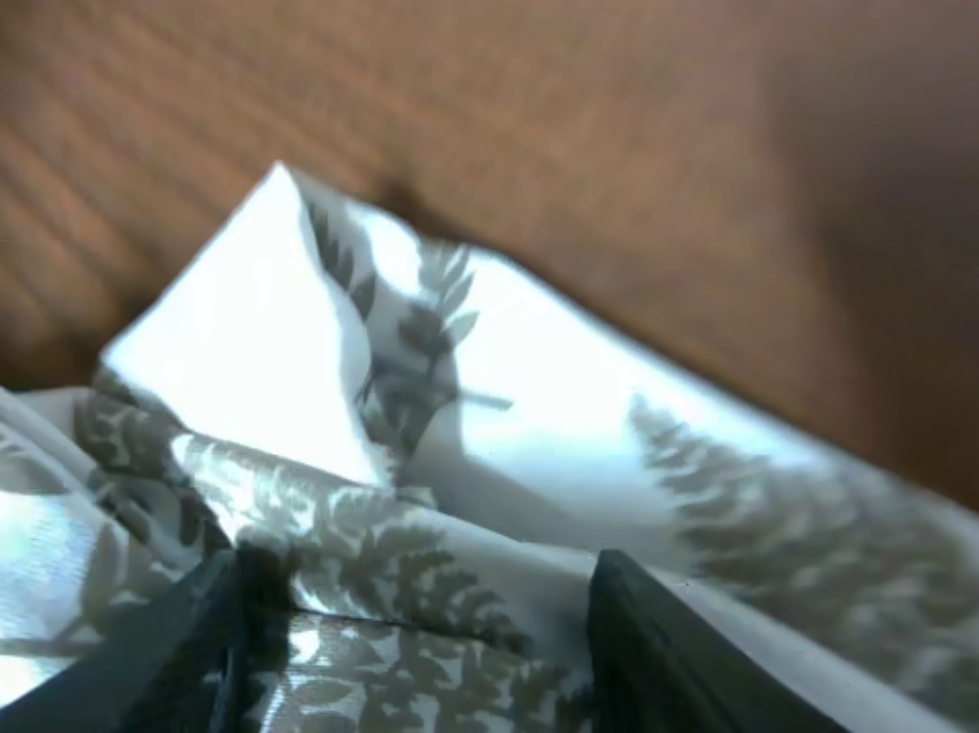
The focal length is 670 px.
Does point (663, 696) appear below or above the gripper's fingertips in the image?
below
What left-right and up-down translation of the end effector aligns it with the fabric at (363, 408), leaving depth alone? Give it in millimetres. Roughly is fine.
left by 9 millimetres and up by 19 millimetres
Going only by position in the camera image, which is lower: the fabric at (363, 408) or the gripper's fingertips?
the gripper's fingertips
